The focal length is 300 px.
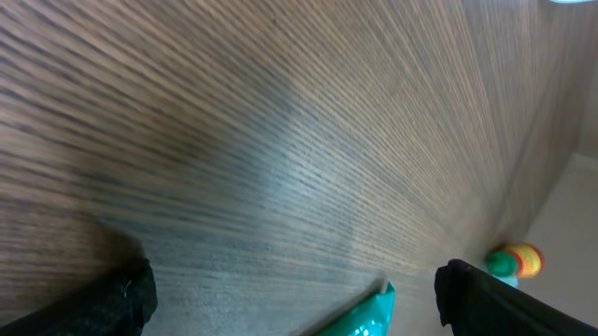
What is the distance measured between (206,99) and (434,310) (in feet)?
1.307

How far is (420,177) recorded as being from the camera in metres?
0.207

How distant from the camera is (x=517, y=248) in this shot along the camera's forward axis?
19.22 inches

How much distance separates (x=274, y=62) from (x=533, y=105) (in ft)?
1.146

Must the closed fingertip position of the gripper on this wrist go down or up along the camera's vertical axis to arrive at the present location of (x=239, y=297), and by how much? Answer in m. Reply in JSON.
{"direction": "down", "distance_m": 0.023}

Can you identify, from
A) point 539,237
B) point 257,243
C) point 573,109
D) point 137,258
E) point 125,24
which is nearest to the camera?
point 125,24

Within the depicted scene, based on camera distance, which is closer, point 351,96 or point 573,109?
point 351,96

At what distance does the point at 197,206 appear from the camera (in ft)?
0.336

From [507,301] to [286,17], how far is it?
0.099 meters

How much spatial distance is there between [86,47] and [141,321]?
0.249ft

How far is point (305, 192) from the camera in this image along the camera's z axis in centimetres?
13.6

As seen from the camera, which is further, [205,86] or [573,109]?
[573,109]

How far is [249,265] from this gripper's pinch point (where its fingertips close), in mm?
41

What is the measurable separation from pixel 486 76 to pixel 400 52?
115 millimetres

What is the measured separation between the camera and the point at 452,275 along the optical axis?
9.3 centimetres

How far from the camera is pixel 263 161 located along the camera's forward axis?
114mm

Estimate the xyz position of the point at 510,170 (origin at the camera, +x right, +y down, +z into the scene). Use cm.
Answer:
(25.4, 0.2, 36.2)

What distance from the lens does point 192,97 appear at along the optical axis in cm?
8.8

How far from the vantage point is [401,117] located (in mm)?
163

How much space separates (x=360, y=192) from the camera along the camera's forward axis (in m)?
0.164

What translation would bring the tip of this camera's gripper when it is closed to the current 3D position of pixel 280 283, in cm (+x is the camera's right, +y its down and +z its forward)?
(-0.8, 2.3, 5.3)

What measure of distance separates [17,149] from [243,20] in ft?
0.213

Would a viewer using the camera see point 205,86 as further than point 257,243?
No

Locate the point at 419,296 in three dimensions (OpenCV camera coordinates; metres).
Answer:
(0.123, 0.131, 0.310)

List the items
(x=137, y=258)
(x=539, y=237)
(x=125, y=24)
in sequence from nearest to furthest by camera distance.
(x=125, y=24), (x=137, y=258), (x=539, y=237)

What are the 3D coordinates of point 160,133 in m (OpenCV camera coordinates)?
(-0.039, -0.010, 0.086)

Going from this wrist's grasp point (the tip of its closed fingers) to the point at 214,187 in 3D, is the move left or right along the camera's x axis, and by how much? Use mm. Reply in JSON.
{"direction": "left", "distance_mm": 28}
